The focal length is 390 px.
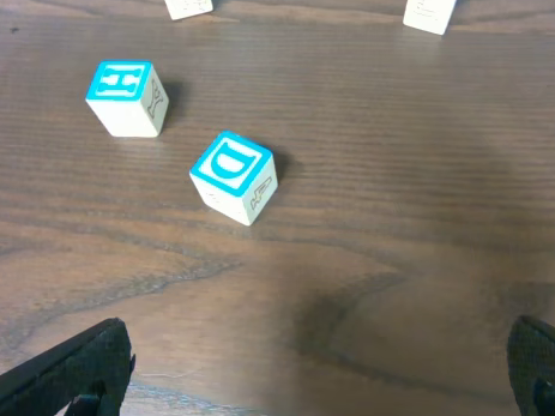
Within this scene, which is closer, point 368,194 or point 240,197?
point 240,197

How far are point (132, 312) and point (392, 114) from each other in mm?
174

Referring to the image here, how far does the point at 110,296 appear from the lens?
19.1cm

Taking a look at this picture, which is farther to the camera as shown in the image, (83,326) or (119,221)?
(119,221)

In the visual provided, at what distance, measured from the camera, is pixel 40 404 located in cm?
7.1

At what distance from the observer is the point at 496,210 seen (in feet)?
0.622

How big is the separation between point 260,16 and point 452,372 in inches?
9.92

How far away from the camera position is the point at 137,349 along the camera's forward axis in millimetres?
179

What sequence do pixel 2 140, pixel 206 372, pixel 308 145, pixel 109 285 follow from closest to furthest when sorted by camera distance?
1. pixel 206 372
2. pixel 109 285
3. pixel 308 145
4. pixel 2 140

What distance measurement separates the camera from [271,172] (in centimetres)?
19.1

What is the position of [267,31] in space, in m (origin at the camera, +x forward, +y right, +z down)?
(0.268, -0.006, -0.121)

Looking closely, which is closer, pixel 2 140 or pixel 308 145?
pixel 308 145

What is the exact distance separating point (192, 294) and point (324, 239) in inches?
2.68

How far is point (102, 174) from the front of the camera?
225 mm

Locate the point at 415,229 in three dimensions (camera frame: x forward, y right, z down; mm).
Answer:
(190, 69, 11)

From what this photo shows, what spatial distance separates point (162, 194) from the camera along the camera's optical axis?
0.215 m

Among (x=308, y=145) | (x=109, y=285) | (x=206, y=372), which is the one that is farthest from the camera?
(x=308, y=145)

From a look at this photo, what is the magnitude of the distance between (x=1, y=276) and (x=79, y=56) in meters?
0.152

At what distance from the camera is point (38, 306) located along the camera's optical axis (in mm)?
193

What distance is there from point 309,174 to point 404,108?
0.073 metres

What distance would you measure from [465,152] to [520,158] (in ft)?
0.098

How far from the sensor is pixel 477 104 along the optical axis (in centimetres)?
22.2

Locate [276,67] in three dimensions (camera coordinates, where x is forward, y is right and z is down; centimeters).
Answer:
(25.1, 0.0, -9.0)
